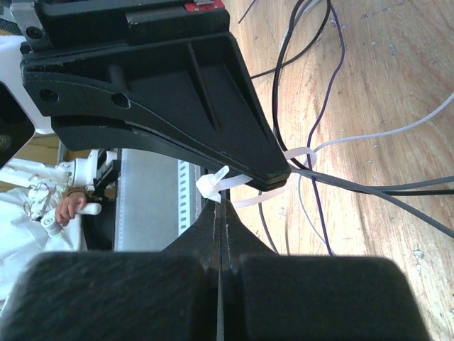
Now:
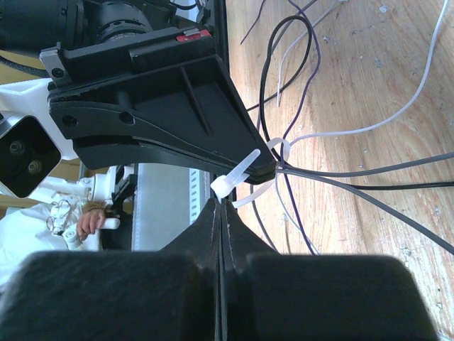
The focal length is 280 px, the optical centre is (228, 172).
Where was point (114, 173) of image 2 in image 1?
[96, 158]
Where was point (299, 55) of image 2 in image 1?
[301, 39]
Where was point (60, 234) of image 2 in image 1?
[39, 220]
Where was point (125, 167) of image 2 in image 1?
[108, 152]
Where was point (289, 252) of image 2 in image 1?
[287, 251]
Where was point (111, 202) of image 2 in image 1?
[92, 188]
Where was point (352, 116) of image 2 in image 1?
[361, 107]
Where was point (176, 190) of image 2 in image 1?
[164, 178]
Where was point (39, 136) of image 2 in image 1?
moved
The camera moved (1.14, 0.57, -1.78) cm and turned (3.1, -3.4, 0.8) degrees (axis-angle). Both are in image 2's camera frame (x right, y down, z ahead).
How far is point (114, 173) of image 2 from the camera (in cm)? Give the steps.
Match in image 1: (96, 158)
Lens distortion: small
Corrected for the turn = (96, 158) rotated by (-3.1, 3.4, -0.8) degrees = (116, 175)
Parallax in x = 116 − 114 = 2 px, too small to triangulate
Depth ≈ 105.0 cm
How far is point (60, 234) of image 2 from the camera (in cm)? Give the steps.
Match in image 1: (39, 220)
Lens distortion: small
Corrected for the turn = (39, 220) rotated by (-3.1, 3.4, -0.8) degrees = (61, 236)
Parallax in y = 236 − 234 = 2 px, too small to triangulate
Depth ≈ 93.3 cm
